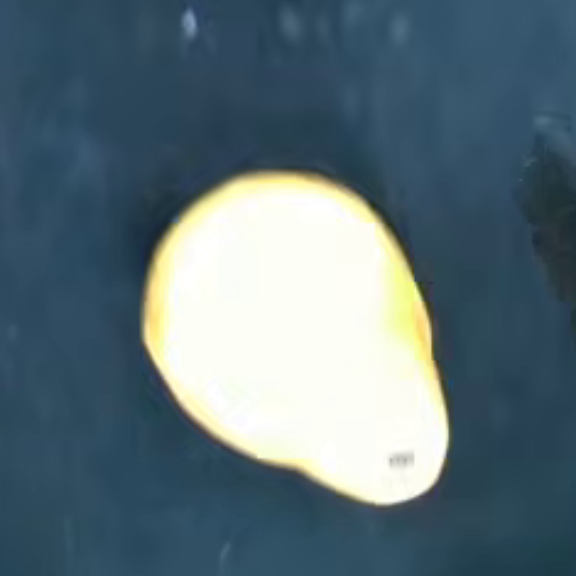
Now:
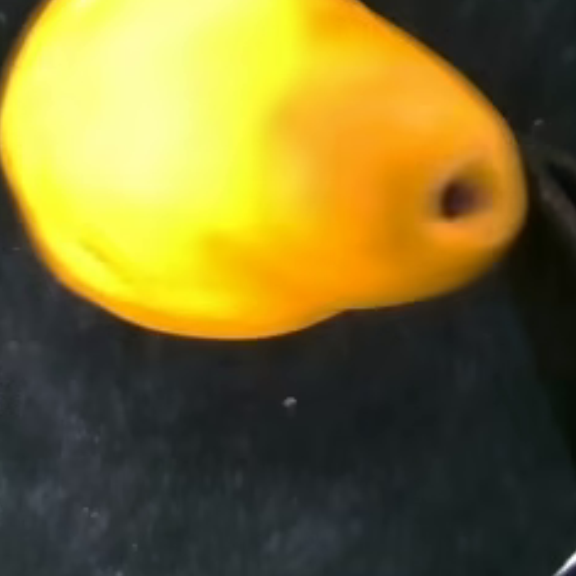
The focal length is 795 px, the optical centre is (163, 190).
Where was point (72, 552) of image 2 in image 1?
out of view
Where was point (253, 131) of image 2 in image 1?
out of view
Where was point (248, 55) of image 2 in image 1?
out of view
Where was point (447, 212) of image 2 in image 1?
out of view
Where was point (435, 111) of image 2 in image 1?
out of view
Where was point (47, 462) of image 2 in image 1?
out of view
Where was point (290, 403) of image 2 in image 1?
out of view
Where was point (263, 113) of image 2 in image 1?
out of view
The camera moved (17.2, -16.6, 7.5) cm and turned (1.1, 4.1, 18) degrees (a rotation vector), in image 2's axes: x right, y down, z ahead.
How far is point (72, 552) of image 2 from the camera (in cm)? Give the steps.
Same point in image 1: out of view, so can't triangulate
Estimated depth ≈ 16.9 cm
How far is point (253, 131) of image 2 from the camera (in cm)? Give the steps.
Same point in image 1: out of view, so can't triangulate
Estimated depth ≈ 8.4 cm
